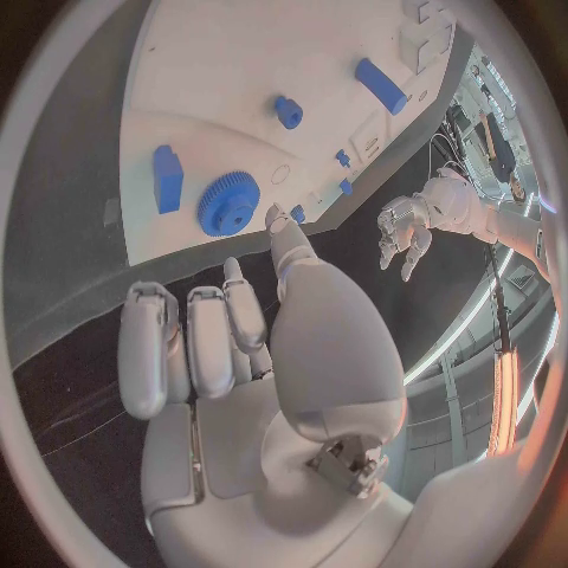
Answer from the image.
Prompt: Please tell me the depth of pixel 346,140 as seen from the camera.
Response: 16.8 centimetres.

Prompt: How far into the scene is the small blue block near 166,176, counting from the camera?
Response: 5.7 centimetres.

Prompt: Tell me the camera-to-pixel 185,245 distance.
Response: 15.4 centimetres.

